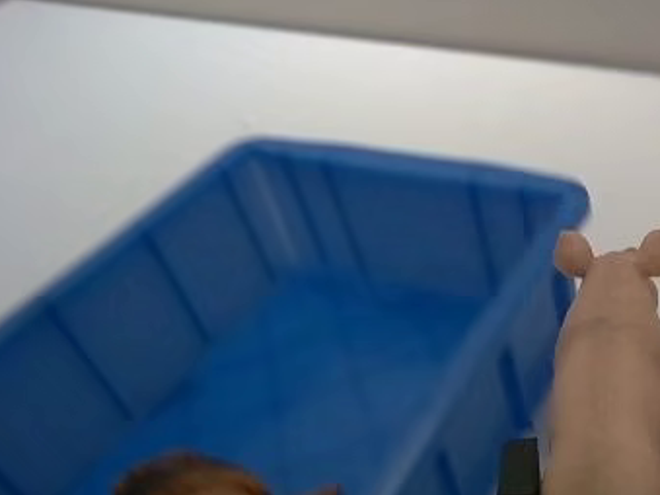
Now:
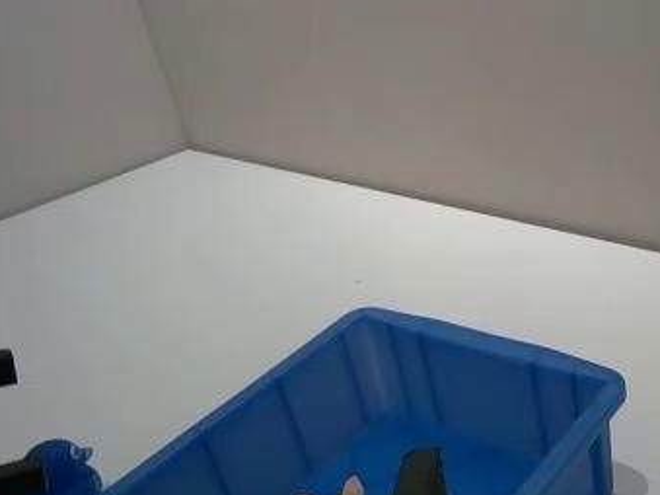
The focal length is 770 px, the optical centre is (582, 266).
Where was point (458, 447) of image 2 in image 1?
[388, 298]
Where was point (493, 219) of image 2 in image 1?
[400, 47]
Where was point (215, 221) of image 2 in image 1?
[60, 76]
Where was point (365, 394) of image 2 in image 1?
[265, 248]
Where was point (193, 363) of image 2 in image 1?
[50, 237]
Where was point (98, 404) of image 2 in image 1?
out of view
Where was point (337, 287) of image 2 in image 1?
[221, 137]
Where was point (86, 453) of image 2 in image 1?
out of view
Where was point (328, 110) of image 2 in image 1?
out of view
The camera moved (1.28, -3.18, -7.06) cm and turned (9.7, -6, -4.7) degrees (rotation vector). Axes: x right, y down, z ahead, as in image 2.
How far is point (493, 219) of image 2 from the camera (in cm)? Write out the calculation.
Match in image 1: (400, 47)
Lens distortion: small
Without the rotation = (400, 47) rotated by (-9.7, 6, 4.7) degrees = (500, 175)
Shift in y = 175 − 219 = -44 px
Pixels from centre = 175 − 266 = -91 px
Depth = (focal length × move down − pixels from centre × move ahead) ÷ shift = (770 × (-3.18) − (-91) × (-7.06)) ÷ (-44) = (-2448.6 − 642.46) ÷ (-44) = -3091.06 ÷ (-44) = 70.3 cm
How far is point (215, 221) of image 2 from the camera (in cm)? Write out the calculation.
Match in image 1: (60, 76)
Lens distortion: too large to triangulate
Depth ≈ 74.0 cm
